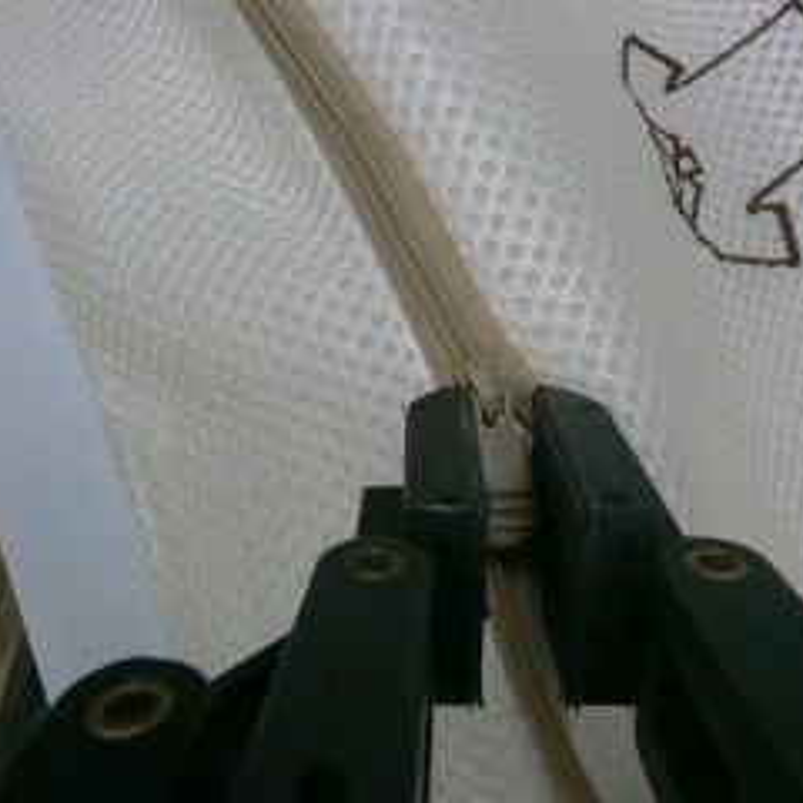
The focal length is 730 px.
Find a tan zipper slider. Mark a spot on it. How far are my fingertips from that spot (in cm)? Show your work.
Where the fingertips would meet: pixel (494, 443), depth ≈ 11.2 cm
Tan zipper slider: pixel (503, 443), depth ≈ 9.5 cm
Forward = object depth − fingertip depth = 9.5 − 11.2 = -1.7 cm
Right of the fingertips ≈ 0.0 cm
Down from the fingertips ≈ -0.1 cm
Distance = √(forward² + right² + down²) = √((-1.7)² + 0.0² + (-0.1)²) = 1.7 cm
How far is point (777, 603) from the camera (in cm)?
6.4
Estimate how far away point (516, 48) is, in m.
0.130
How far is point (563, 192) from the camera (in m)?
0.113
